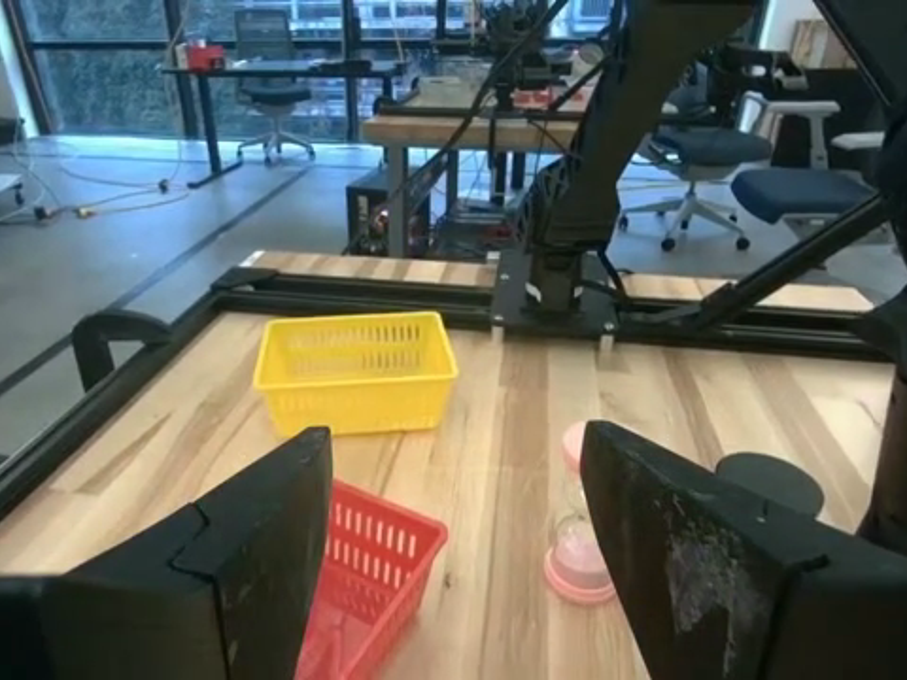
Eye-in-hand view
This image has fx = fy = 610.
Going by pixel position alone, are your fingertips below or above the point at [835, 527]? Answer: above
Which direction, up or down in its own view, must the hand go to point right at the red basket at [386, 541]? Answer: down
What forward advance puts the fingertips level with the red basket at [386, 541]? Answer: approx. 18.6 centimetres
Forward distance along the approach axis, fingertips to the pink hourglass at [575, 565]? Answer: approx. 18.3 centimetres
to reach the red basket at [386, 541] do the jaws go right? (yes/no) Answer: no
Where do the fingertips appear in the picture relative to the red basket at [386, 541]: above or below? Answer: above
